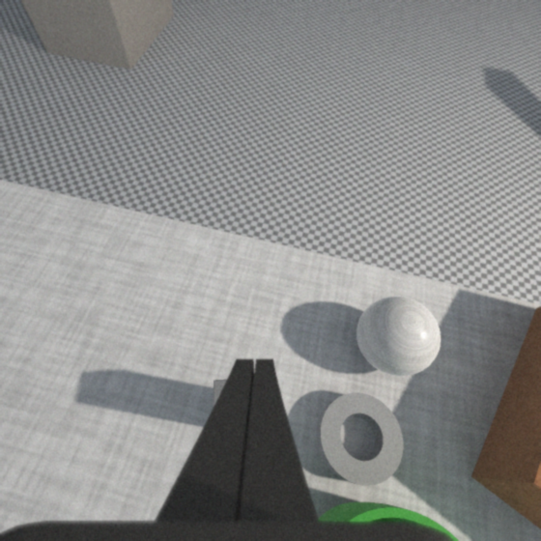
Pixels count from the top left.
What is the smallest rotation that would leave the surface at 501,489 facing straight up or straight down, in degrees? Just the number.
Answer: 90
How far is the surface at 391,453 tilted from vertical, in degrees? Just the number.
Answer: 90
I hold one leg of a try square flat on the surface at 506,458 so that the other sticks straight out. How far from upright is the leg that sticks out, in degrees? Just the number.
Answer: 90
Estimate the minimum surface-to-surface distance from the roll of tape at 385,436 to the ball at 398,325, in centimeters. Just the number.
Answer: 2.1
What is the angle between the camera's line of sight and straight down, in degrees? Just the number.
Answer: 29
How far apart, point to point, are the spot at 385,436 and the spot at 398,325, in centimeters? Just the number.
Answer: 8.4
